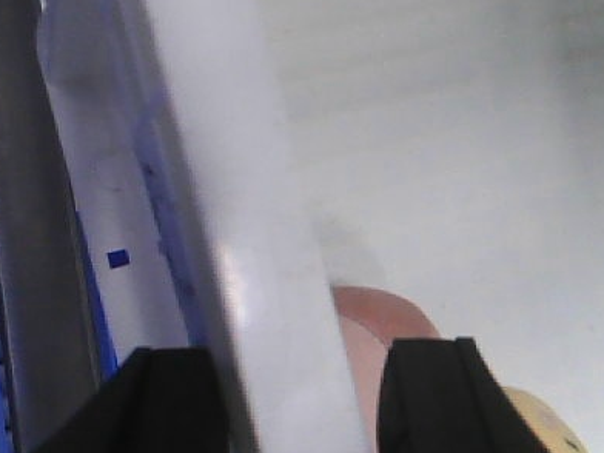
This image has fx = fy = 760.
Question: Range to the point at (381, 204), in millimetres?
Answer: about 350 millimetres

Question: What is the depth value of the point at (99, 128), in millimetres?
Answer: about 231 millimetres

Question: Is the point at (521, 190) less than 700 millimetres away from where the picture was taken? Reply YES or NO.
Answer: YES

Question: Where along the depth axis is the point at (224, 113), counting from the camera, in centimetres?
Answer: about 10.1 centimetres

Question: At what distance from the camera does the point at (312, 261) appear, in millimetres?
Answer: about 102 millimetres

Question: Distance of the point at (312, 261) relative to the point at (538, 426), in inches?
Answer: about 9.4 inches

